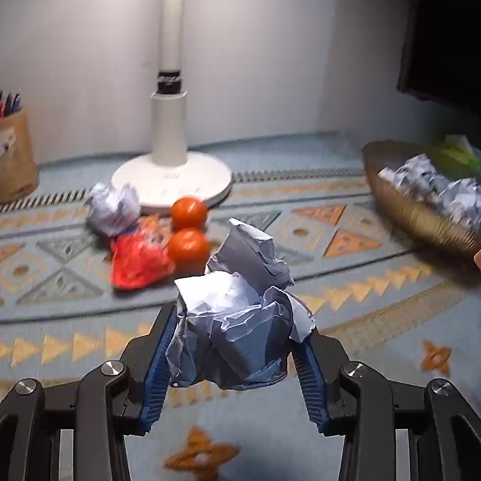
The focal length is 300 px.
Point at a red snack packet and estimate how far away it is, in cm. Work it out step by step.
Location: (141, 262)
Opposite edges: (111, 271), (164, 245)
Apparent size = sqrt((164 - 111)^2 + (271 - 245)^2) = 59 px
Real size: about 5.2 cm
Distance from the camera = focal length * real size / apparent size = 300 * 5.2 / 59 = 26.4 cm
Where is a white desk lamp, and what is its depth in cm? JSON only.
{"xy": [163, 175], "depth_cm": 38.1}
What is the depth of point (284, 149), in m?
0.511
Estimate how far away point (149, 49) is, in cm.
36.4
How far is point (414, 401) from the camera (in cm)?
6.1
